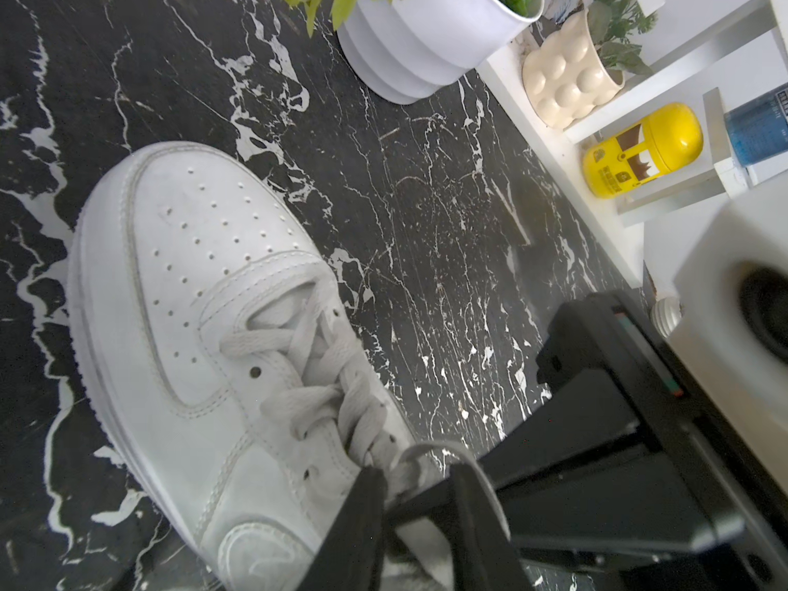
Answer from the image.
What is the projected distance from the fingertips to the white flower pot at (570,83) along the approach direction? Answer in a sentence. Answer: Projected onto the approach axis, the distance from the fingertips to the white flower pot at (570,83) comes to 15.0 in.
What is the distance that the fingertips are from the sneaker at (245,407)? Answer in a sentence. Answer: From the fingertips, the distance to the sneaker at (245,407) comes to 2.6 in.
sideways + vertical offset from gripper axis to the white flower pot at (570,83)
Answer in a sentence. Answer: Aligning the claw with the white flower pot at (570,83) in gripper coordinates takes 6.7 in to the right and 4.1 in up.
